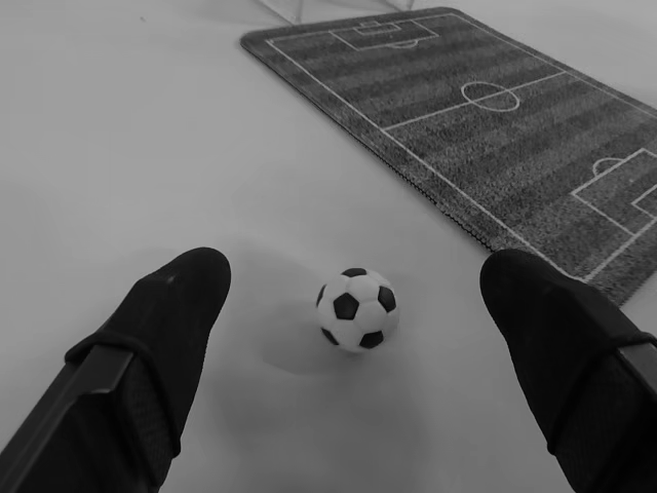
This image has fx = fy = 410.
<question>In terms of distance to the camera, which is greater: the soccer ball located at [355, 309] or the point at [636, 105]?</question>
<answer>The point at [636, 105] is deeper.</answer>
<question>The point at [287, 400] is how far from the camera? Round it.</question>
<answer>Approximately 10 cm.</answer>
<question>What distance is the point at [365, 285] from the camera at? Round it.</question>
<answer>Somewhere near 11 cm.</answer>
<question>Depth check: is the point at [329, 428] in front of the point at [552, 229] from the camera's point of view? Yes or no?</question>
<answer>Yes</answer>
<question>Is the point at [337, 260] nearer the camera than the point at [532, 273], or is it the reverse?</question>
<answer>The point at [532, 273] is closer.</answer>
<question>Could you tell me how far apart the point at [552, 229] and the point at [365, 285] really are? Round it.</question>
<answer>Approximately 9 cm.</answer>
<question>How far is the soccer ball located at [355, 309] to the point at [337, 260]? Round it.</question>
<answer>Straight line: 3 cm.</answer>
